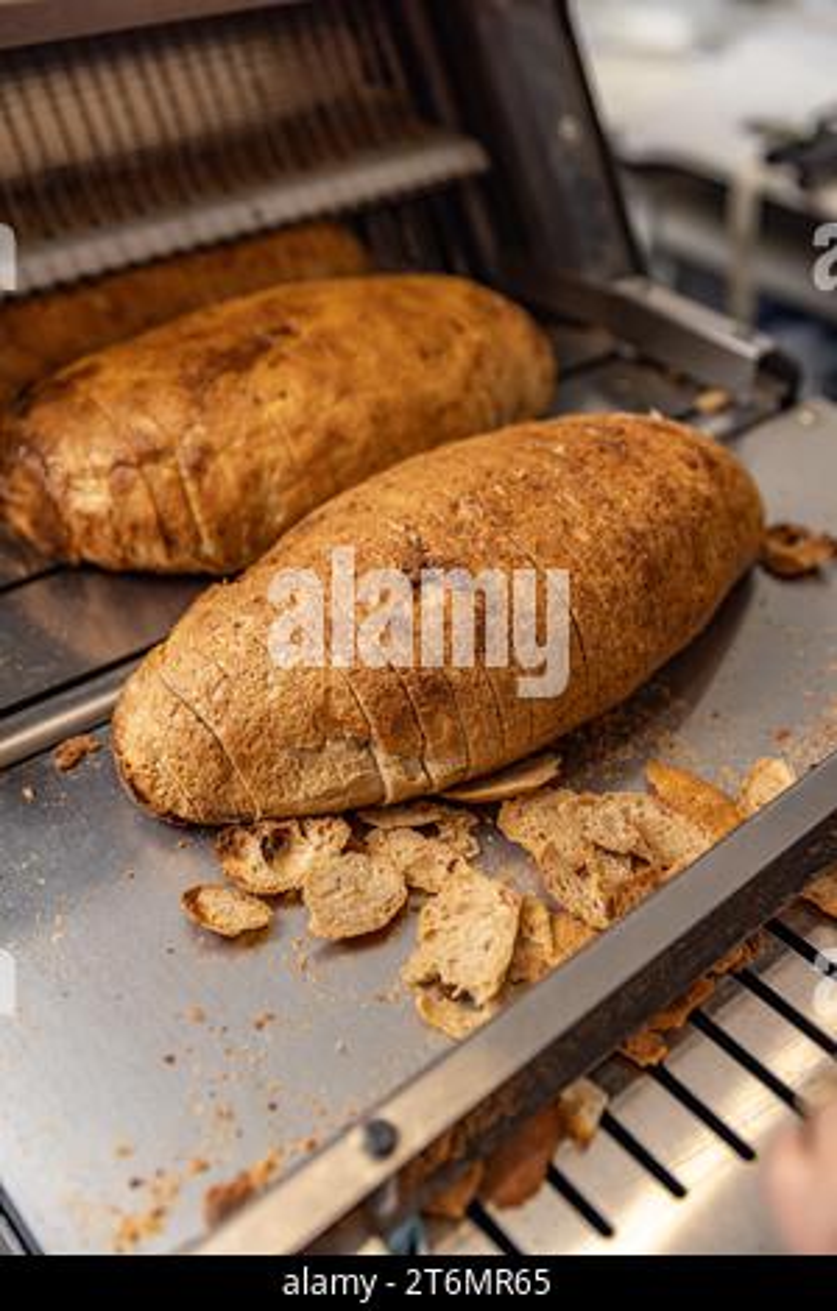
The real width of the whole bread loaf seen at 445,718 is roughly 13.8 centimetres.
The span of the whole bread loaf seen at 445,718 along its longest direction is 30.5 centimetres.
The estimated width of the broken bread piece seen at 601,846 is 5.6 centimetres.
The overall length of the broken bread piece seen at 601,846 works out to 8.2 centimetres.
